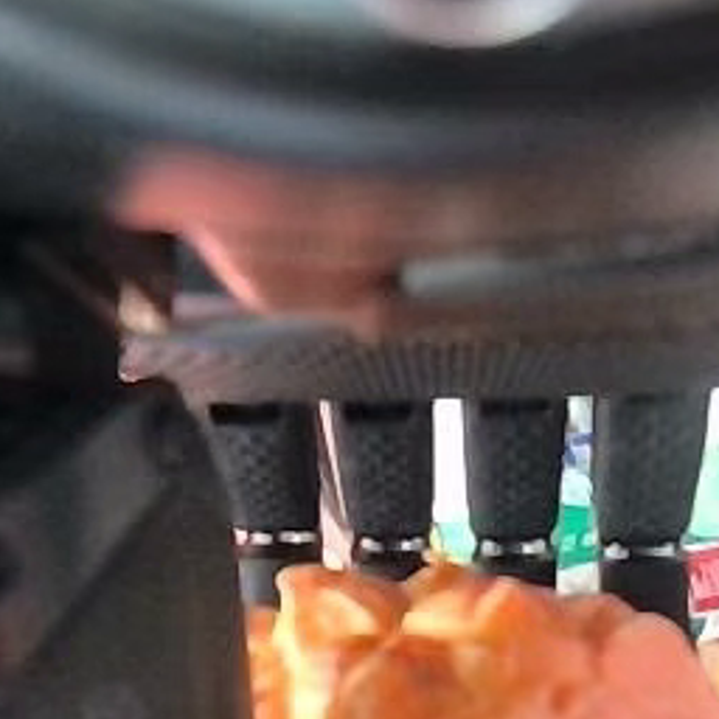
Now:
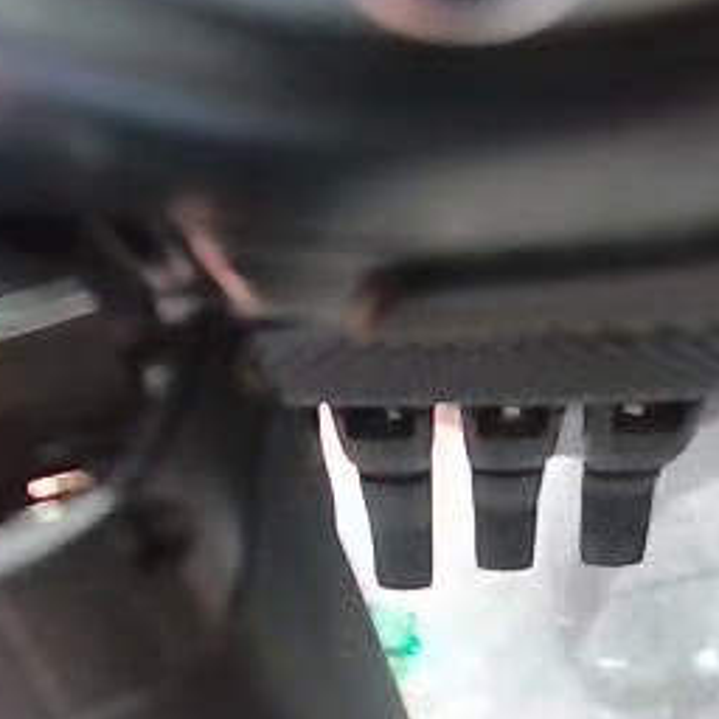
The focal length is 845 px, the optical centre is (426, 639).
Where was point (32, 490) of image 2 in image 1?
moved
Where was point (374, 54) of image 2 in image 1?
on the gripper
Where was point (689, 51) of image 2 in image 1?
on the gripper
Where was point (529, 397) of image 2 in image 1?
on the gripper
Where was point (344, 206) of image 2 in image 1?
on the gripper
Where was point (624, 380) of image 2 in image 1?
on the gripper
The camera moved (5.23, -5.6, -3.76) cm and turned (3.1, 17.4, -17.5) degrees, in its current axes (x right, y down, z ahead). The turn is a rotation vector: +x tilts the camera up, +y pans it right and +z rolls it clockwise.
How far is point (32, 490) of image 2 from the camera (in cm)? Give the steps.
Match in image 1: it moved, so can't triangulate
Estimated depth ≈ 5.6 cm
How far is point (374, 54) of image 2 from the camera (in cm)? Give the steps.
Match in image 1: it moves with the camera, so can't triangulate
Estimated depth ≈ 4.1 cm
